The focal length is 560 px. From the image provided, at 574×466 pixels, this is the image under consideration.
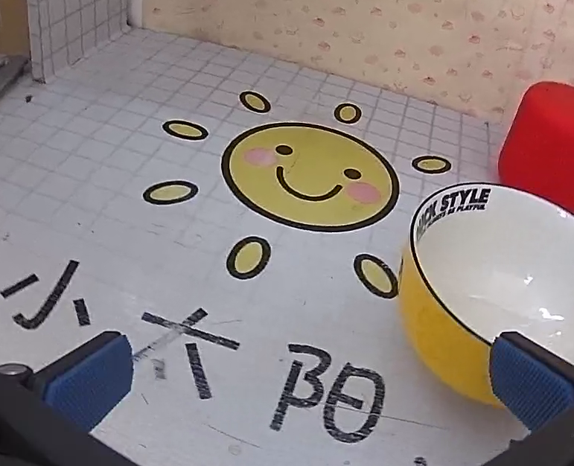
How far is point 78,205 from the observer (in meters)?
0.32

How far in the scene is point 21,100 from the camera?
0.39 m

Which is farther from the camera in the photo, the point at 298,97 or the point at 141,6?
the point at 141,6

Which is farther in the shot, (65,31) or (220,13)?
(220,13)

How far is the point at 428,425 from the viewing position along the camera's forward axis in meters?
0.24

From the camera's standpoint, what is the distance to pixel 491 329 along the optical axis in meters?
0.27

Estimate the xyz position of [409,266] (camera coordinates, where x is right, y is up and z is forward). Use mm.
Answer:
(51, -14, 229)

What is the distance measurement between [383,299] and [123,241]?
148 millimetres

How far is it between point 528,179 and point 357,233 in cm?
13.5

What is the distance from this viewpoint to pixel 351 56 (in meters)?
0.48

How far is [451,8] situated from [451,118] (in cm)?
9.8

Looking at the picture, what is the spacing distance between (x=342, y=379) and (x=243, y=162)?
0.575 ft

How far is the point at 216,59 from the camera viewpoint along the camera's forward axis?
1.601 ft

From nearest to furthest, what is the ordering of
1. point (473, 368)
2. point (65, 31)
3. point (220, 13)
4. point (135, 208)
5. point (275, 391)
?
point (473, 368)
point (275, 391)
point (135, 208)
point (65, 31)
point (220, 13)

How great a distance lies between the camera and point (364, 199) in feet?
1.19

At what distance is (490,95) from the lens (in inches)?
18.28

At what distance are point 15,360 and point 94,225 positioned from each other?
0.328 feet

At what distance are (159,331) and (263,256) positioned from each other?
7.7 centimetres

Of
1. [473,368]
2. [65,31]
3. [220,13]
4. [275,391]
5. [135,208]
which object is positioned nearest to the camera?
[473,368]

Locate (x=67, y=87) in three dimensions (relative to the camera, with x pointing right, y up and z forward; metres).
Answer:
(-0.180, 0.117, 0.417)

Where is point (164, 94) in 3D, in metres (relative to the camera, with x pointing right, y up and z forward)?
(-0.099, 0.110, 0.426)

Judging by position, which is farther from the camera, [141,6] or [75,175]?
[141,6]

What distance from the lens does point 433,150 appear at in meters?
0.42
